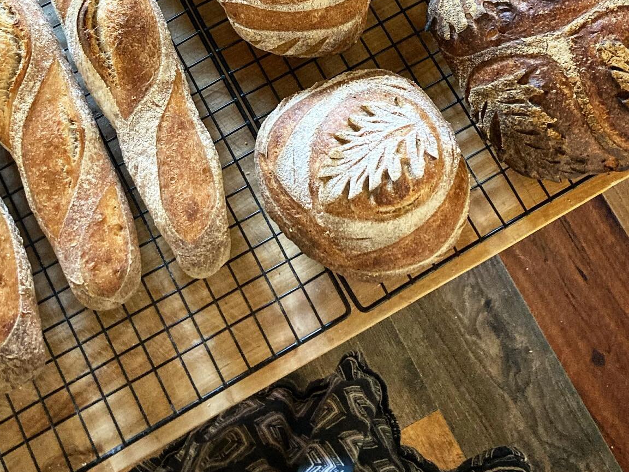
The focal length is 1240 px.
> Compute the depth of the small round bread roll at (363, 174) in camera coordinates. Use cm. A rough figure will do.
Around 83 centimetres
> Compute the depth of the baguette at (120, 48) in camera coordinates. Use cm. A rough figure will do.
Around 89 centimetres
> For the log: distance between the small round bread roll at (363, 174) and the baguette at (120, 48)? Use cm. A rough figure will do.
Around 20 centimetres
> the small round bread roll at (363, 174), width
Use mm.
Around 152 millimetres
